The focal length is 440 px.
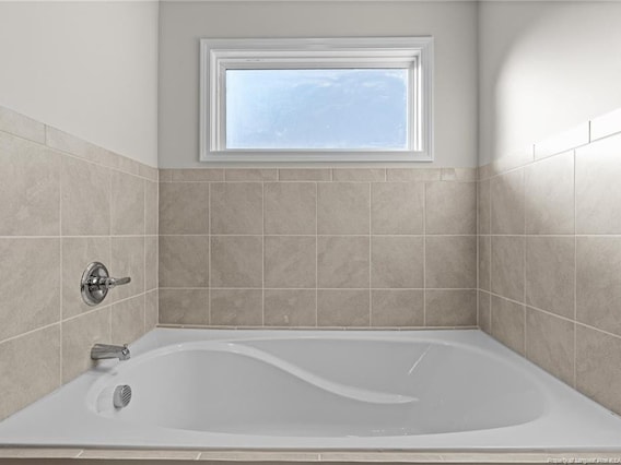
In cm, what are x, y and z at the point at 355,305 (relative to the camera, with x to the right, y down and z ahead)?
(22, 36, 213)

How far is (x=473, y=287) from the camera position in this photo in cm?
213

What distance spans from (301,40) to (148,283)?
4.51 ft

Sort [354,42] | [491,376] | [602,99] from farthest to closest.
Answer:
1. [354,42]
2. [491,376]
3. [602,99]

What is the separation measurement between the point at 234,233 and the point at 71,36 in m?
1.04

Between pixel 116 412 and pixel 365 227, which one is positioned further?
pixel 365 227

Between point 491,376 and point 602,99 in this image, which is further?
point 491,376

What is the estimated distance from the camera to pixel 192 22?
2.16m

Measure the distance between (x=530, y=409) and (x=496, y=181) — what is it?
38.1 inches

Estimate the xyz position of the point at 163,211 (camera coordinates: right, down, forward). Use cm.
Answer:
(-73, -11, 217)

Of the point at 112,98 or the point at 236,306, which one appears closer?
the point at 112,98

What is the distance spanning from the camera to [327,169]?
2.13 metres

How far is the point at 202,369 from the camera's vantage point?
188 cm

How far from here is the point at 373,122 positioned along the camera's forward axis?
2.24 m

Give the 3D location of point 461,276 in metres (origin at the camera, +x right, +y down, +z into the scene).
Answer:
(0.74, 0.22, 2.13)

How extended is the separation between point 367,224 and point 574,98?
1.02 meters

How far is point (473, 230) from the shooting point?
2125 mm

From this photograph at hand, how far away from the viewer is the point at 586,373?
1228 millimetres

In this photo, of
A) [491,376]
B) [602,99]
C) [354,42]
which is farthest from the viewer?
[354,42]

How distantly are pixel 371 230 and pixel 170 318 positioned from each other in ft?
3.56

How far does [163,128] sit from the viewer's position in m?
2.16

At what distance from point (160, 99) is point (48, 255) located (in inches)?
45.1

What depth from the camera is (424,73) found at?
2122 mm
